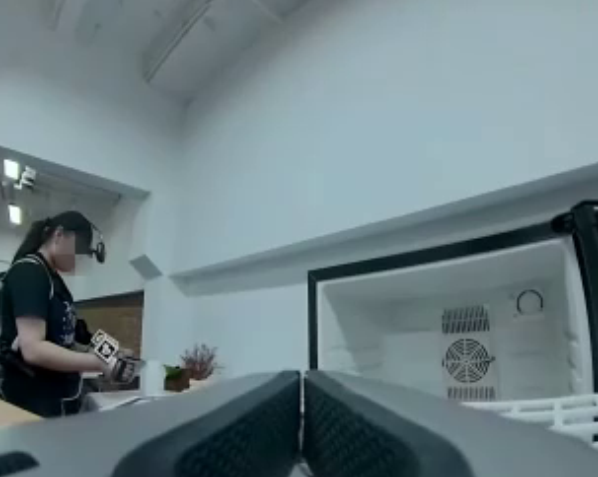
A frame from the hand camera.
Operator: Along the viewing direction, how far away is the surface at (251,81), in feet? A rough figure will do.
Robot: 7 feet
Operator: what depth is the surface at (401,383) at
(in feet) A rough figure will do.
Robot: 2 feet
Operator: distance from the surface at (346,79) to the surface at (251,81), in feet? A rough figure will do.
Robot: 3 feet
